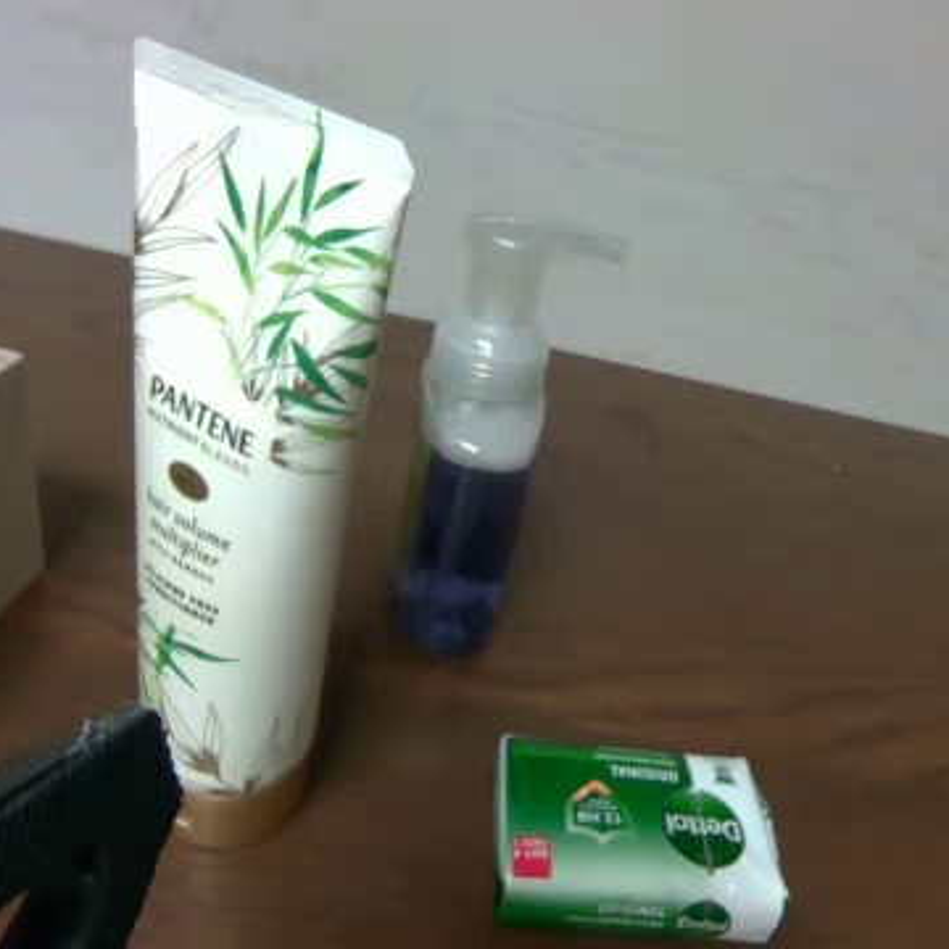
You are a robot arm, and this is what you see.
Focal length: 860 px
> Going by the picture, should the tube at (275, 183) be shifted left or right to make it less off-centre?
right
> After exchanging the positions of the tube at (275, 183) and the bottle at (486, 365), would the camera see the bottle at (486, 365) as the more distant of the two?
no
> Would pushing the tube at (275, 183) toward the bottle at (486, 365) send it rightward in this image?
yes
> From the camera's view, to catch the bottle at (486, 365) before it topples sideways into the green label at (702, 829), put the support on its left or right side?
right
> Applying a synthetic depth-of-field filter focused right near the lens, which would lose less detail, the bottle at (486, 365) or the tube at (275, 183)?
the tube
